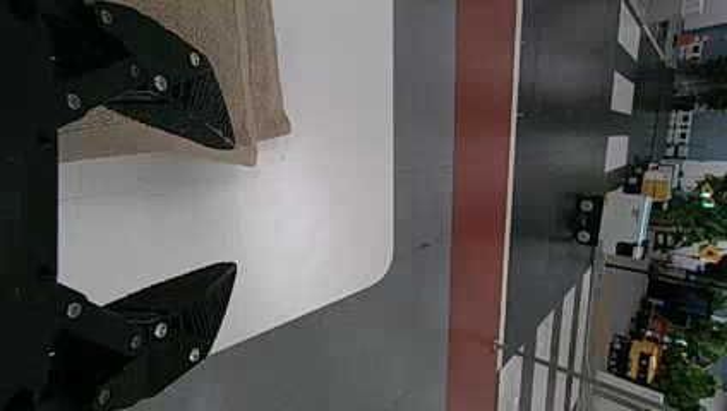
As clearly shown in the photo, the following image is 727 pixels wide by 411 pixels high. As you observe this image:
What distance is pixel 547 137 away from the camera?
134.34 inches

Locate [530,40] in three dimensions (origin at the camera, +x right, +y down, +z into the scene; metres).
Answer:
(1.238, -1.258, 2.833)

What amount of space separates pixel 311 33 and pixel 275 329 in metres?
1.179

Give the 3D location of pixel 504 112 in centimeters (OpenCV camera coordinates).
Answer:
(95.8, -64.9, 261.8)

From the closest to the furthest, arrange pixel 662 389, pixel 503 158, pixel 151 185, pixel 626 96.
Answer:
pixel 151 185 → pixel 503 158 → pixel 626 96 → pixel 662 389

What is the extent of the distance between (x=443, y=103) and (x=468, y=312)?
1.422m

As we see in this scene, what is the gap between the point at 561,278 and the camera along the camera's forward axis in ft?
14.398

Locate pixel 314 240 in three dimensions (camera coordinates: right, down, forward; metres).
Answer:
(-0.055, 0.037, 0.375)

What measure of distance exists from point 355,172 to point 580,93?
4.540 metres

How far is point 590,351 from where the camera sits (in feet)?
19.963

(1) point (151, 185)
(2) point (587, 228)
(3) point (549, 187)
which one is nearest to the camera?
(1) point (151, 185)

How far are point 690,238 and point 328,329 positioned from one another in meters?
7.871

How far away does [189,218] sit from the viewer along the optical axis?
0.926 ft

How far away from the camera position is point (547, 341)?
13.701 feet

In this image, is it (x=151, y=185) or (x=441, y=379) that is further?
(x=441, y=379)

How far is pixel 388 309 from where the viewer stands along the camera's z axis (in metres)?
1.822

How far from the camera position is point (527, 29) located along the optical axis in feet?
9.091

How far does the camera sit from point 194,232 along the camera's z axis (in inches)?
11.27

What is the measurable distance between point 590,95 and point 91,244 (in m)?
5.270

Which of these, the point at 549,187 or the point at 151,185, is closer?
the point at 151,185

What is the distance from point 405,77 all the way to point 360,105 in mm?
1411

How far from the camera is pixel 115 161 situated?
243 millimetres

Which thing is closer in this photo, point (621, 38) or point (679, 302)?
point (621, 38)
